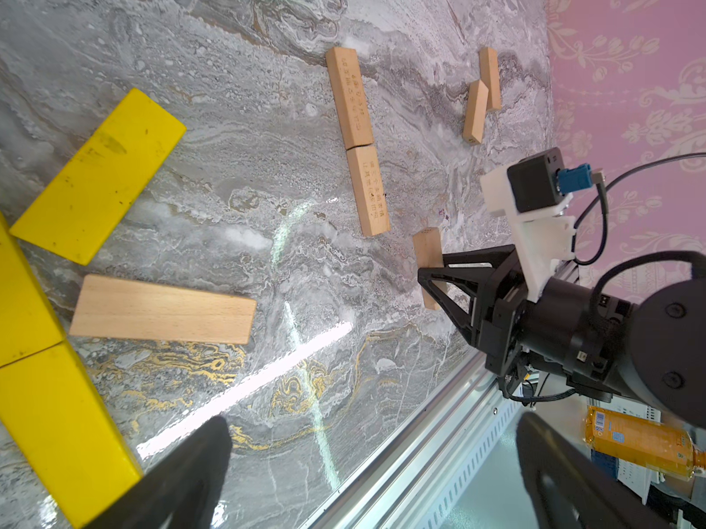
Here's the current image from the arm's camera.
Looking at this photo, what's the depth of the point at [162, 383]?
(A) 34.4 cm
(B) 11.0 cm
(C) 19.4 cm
(C) 19.4 cm
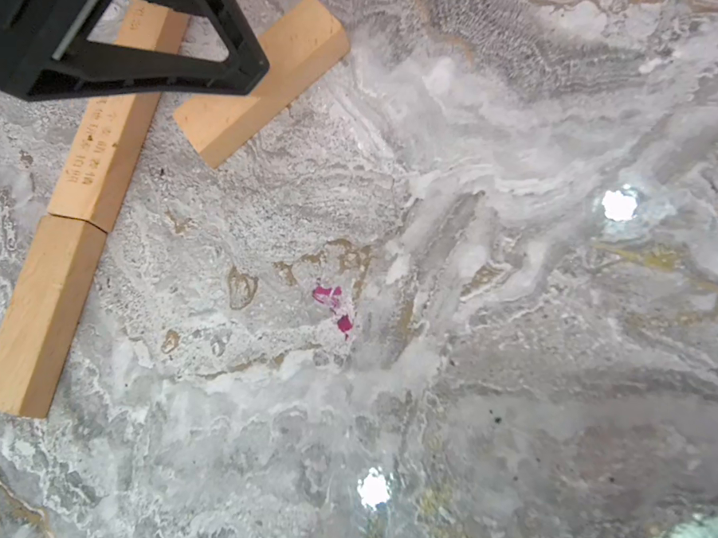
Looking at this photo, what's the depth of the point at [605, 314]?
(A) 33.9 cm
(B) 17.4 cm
(B) 17.4 cm
